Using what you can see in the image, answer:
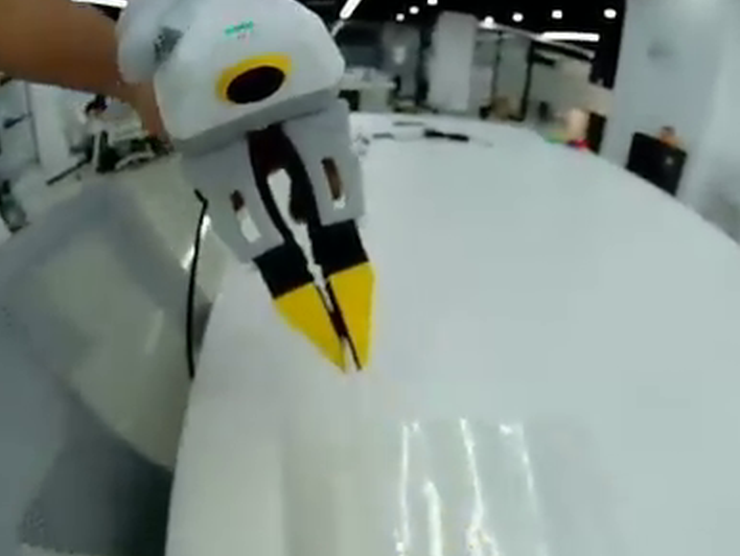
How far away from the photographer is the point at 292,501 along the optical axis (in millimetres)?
201

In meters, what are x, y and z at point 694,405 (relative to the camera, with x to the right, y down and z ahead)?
(0.243, 0.080, 0.219)

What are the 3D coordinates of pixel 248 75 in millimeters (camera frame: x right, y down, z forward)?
(-49, -84, 144)

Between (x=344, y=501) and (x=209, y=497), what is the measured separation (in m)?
0.09

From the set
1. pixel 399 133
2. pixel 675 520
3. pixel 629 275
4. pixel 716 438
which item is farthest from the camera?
pixel 399 133

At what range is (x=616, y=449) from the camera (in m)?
0.20

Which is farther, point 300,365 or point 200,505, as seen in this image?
point 300,365

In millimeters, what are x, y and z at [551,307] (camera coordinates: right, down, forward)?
(149, 20, 310)

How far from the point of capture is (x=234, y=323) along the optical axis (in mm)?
332

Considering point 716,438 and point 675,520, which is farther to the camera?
point 716,438

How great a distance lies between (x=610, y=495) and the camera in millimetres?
182

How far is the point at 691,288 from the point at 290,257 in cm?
38.4

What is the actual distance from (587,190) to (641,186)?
0.12m

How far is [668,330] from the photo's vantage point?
0.913 ft

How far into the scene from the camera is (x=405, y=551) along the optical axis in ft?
0.57

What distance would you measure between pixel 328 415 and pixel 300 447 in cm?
3.0

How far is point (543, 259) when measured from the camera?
14.24 inches

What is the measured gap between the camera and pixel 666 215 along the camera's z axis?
43.0cm

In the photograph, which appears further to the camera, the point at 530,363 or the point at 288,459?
the point at 530,363

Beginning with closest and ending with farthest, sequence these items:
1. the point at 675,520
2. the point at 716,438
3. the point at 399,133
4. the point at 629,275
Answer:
1. the point at 675,520
2. the point at 716,438
3. the point at 629,275
4. the point at 399,133

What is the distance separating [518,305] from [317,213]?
201 mm

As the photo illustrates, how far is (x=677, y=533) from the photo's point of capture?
5.95 inches

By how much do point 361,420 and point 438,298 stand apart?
0.424ft
